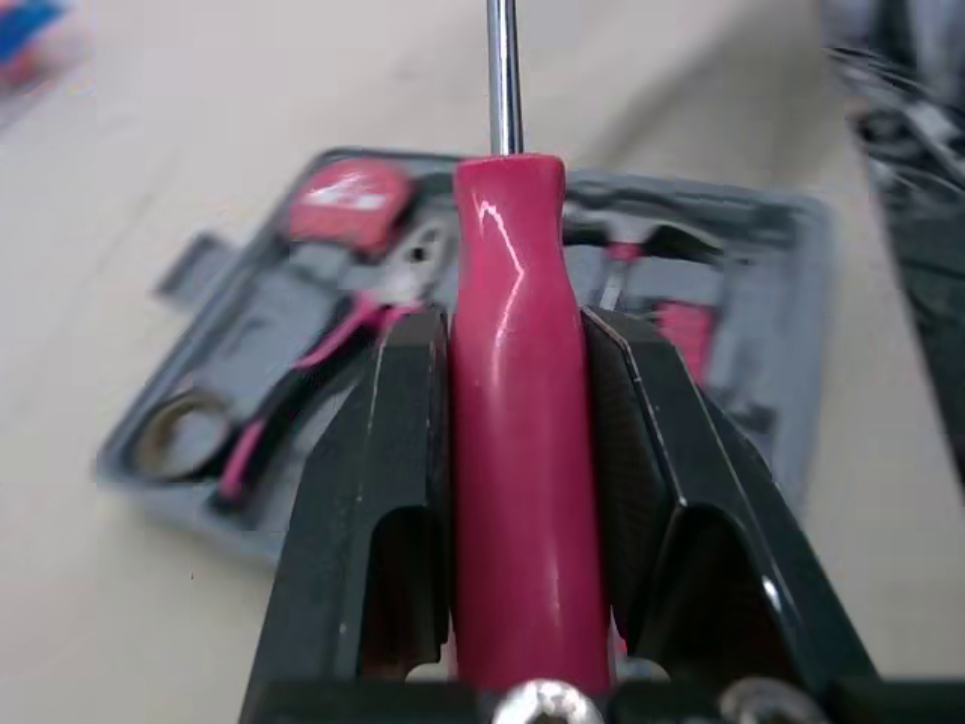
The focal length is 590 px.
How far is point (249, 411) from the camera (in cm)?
23.8
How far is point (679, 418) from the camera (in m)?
0.063
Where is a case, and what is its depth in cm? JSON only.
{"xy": [786, 302], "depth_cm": 21.3}
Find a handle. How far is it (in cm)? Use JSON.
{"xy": [517, 438], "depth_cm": 7.5}
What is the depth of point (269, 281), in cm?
27.6
